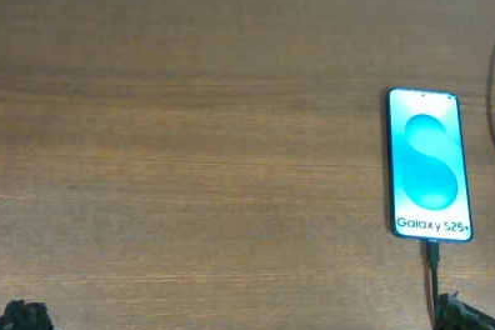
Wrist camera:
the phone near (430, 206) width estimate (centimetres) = 7
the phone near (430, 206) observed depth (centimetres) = 38
